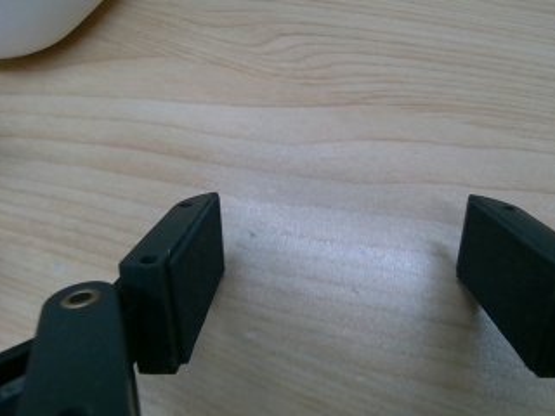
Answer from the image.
Please give distance of pixel (205, 106) from pixel (85, 368).
A) 0.212 m
B) 0.103 m
C) 0.435 m

B) 0.103 m

Work out how far pixel (266, 264) is from pixel (210, 158).
A) 0.041 m
B) 0.029 m

A) 0.041 m

How big is the depth gap between pixel (205, 106) and pixel (339, 262)?
A) 0.110 m
B) 0.031 m
C) 0.058 m
D) 0.016 m

B) 0.031 m

In terms of distance to the camera, which is greater: pixel (210, 158) or pixel (85, 368)?
A) pixel (210, 158)
B) pixel (85, 368)

A) pixel (210, 158)

pixel (432, 120) vs pixel (266, 264), which is further away
A) pixel (266, 264)
B) pixel (432, 120)

B) pixel (432, 120)

What's the camera's distance to pixel (382, 132)?
A) 0.195 m
B) 0.126 m

B) 0.126 m

